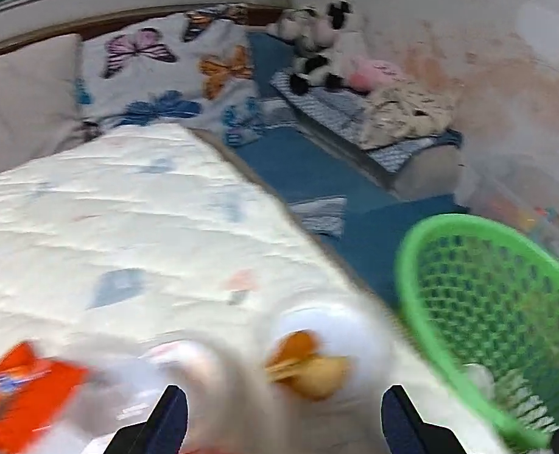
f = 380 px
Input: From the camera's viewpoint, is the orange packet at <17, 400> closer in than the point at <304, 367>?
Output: yep
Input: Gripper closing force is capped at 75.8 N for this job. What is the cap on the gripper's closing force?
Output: 75.8 N
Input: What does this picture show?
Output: A blurry view over a pale patterned bed or mattress with white rounded items and an orange packet in front, a green mesh basket on the right, and soft toys and a butterfly-patterned cushion behind.
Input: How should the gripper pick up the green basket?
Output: Grip it gently by the rim.
